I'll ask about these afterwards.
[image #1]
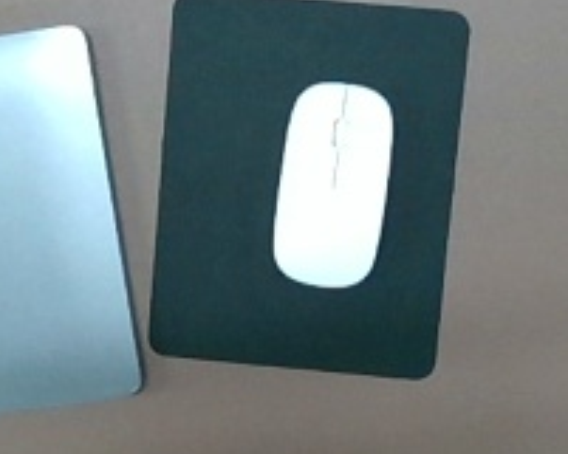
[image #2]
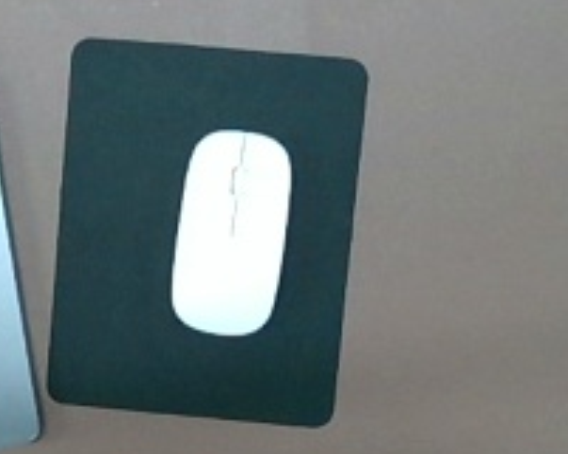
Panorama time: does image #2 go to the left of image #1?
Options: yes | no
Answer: no
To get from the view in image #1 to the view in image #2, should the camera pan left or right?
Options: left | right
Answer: right
